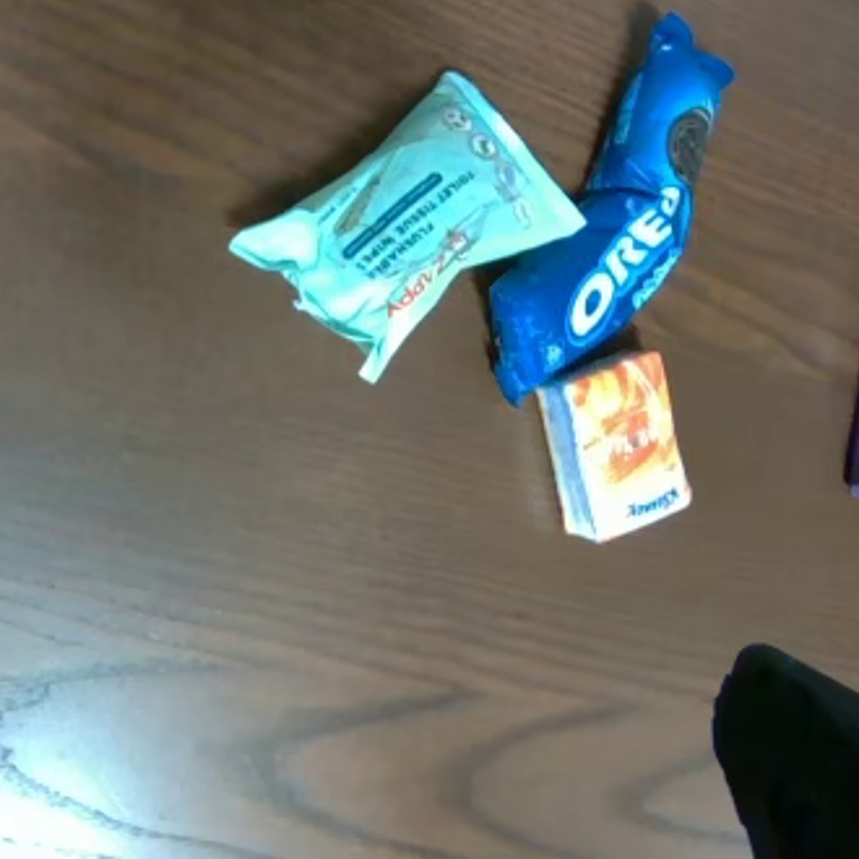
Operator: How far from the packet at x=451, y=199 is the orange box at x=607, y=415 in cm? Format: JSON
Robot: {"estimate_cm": 11.8}
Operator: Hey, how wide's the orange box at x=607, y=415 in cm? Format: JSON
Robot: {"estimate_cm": 5.4}
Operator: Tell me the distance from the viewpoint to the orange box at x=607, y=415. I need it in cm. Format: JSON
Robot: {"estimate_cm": 36.1}
